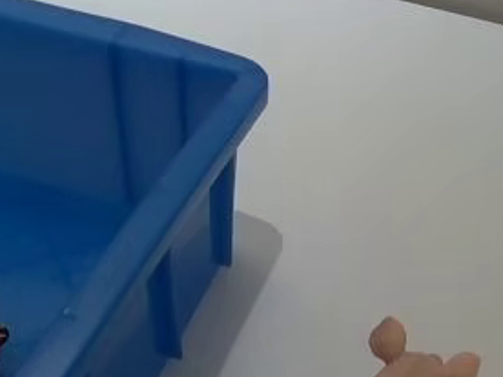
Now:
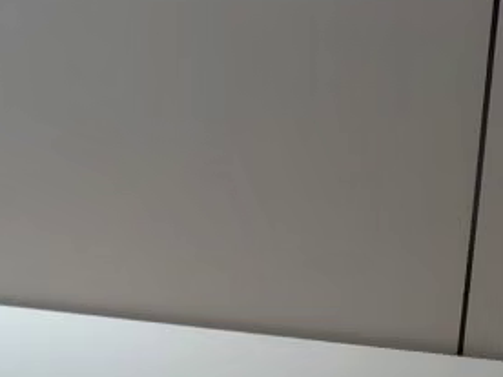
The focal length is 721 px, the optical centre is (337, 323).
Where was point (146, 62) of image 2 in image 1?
out of view
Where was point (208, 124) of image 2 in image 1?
out of view
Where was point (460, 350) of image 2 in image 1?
out of view
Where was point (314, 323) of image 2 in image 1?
out of view
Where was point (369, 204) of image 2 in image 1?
out of view
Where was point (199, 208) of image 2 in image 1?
out of view
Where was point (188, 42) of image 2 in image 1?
out of view
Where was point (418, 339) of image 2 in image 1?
out of view
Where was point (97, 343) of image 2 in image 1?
out of view
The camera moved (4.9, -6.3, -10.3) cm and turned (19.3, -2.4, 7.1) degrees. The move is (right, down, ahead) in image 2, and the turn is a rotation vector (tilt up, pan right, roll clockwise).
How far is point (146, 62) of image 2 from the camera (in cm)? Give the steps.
In image 1: out of view, so can't triangulate
Depth ≈ 51.6 cm
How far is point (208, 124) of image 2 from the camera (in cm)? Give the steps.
In image 1: out of view, so can't triangulate
Depth ≈ 52.9 cm
